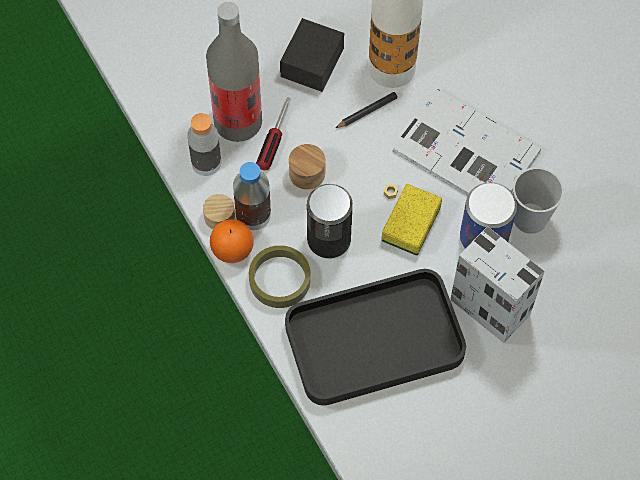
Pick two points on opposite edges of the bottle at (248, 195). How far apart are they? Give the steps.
Physical span ≈ 5.1 cm
Endpoints: (234, 197), (269, 194)
Span in pixels = √((269 - 234)² + (197 - 194)²) = 35 px
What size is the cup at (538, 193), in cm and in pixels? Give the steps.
Physical span ≈ 9.9 cm
Endpoints: (538, 167), (538, 231)
Span in pixels = 231 - 167 = 64 px
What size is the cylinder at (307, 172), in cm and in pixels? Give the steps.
Physical span ≈ 6.8 cm
Endpoints: (307, 144), (307, 189)
Span in pixels = 189 - 144 = 45 px
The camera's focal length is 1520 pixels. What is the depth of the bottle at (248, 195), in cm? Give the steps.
Distance = focal length · physical span / span in pixels = 1520 · 5.1 / 35 = 221.5 cm
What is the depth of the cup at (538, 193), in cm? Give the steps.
Distance = focal length · physical span / span in pixels = 1520 · 9.9 / 64 = 235.1 cm
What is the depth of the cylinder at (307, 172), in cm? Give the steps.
Distance = focal length · physical span / span in pixels = 1520 · 6.8 / 45 = 229.7 cm
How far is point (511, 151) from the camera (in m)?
2.341
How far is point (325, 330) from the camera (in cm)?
221.8
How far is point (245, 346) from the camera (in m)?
3.042
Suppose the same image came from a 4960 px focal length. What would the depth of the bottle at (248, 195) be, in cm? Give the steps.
Distance = focal length · physical span / span in pixels = 4960 · 5.1 / 35 = 722.7 cm
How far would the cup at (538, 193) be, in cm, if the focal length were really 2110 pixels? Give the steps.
Distance = focal length · physical span / span in pixels = 2110 · 9.9 / 64 = 326.4 cm
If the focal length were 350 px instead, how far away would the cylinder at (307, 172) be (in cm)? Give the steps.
Distance = focal length · physical span / span in pixels = 350 · 6.8 / 45 = 52.9 cm
